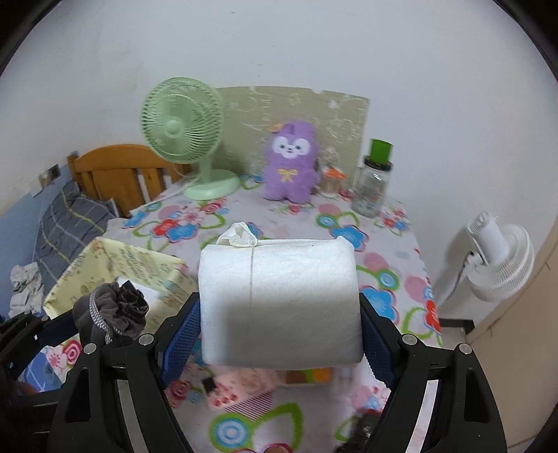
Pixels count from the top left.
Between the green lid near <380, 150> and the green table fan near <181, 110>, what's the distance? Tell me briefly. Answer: Straight line: 432 millimeters.
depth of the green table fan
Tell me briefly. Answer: Estimated at 355 millimeters.
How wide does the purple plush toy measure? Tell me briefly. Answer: About 120 millimeters across.
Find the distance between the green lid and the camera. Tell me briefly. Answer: Looks like 403 millimeters.
